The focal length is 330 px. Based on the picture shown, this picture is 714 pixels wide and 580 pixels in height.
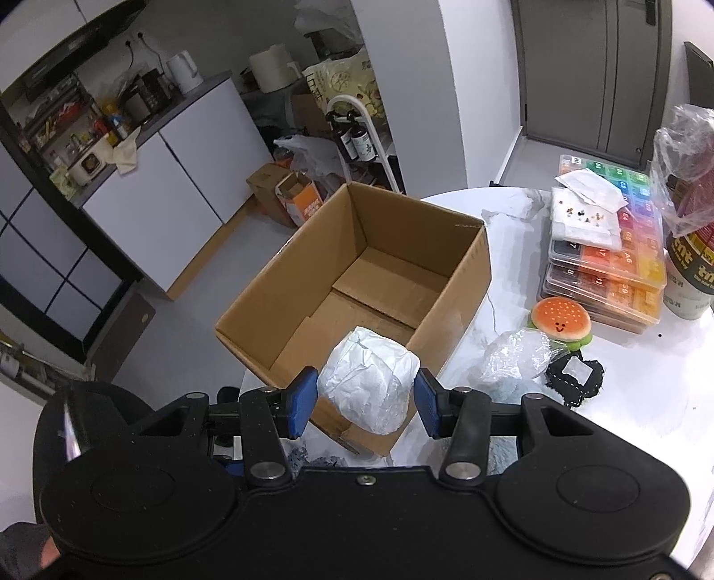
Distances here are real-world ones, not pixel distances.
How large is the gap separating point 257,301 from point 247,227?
62.69 inches

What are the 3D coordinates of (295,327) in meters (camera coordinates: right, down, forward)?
(-0.077, 0.035, 0.354)

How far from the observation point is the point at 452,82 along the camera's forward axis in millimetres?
742

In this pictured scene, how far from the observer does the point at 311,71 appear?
0.941 meters

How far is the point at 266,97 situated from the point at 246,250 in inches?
34.83

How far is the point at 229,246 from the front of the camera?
1691 mm

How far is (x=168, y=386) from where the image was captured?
128.0cm

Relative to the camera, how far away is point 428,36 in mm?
650

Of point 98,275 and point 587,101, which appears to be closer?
point 587,101

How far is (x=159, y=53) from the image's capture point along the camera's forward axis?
1275 mm

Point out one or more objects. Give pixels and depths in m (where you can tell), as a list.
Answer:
- wrapped cup (687, 250)
- crumpled clear bag (518, 357)
- orange burger plush (560, 319): 0.261 m

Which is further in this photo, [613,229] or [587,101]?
[587,101]

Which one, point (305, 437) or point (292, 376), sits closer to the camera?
point (305, 437)

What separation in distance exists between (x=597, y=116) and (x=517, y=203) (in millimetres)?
1514

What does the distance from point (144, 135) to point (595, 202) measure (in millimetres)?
1639

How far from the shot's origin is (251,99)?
5.348 ft

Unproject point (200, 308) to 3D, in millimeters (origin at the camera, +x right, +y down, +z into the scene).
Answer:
(-813, 64, 1494)

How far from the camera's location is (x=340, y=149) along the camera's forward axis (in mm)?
1084
